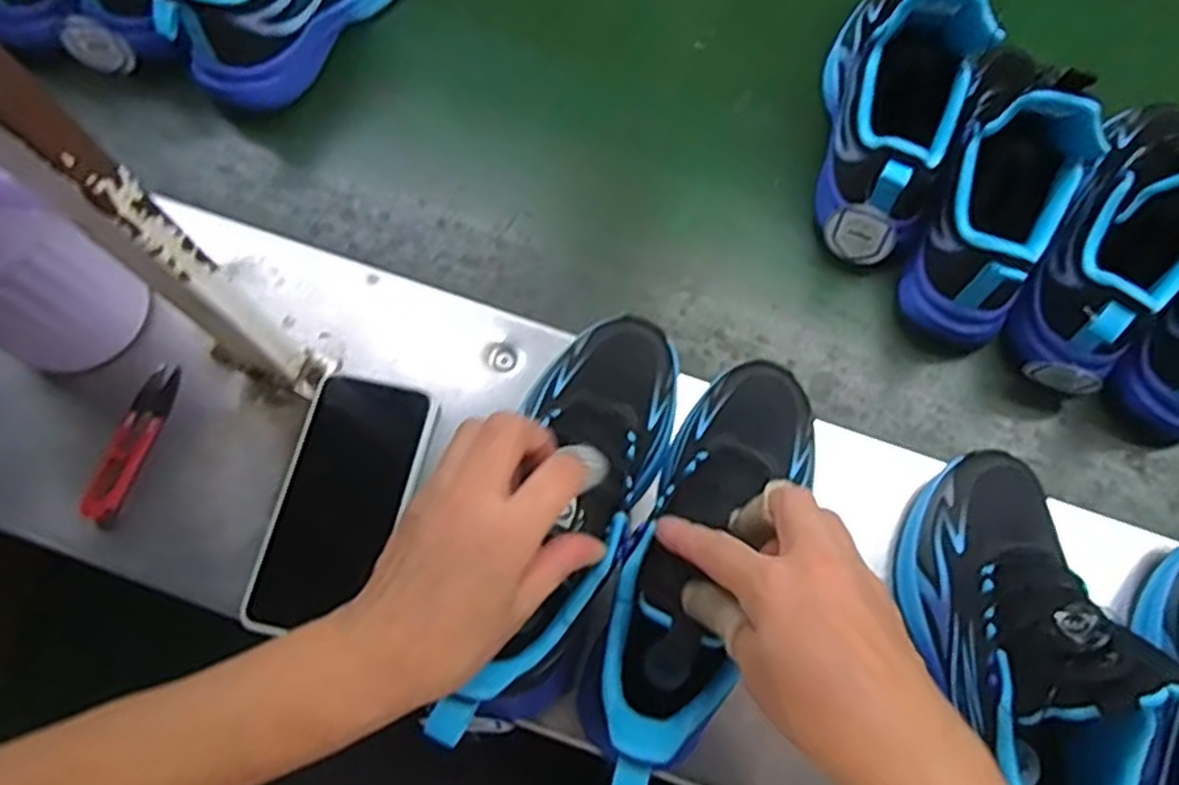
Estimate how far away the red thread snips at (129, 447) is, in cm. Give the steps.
Opposite edges: (173, 366), (92, 522)
Real size ≈ 11.0 cm
Size in the image = √((173 − 92)² + (522 − 366)²) = 176 px
Focal length ≈ 790 px
Distance from the camera = focal length × real size ÷ size in the image = 790 × 11.0 ÷ 176 = 49.4 cm
